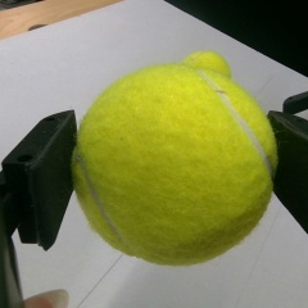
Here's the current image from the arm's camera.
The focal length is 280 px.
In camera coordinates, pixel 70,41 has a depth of 0.395 meters.
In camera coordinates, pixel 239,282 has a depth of 0.226 meters.
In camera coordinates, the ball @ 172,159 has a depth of 0.074 meters.
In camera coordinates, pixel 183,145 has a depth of 0.074 meters.
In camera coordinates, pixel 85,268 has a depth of 0.206 meters.
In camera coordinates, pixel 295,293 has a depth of 0.232 meters.
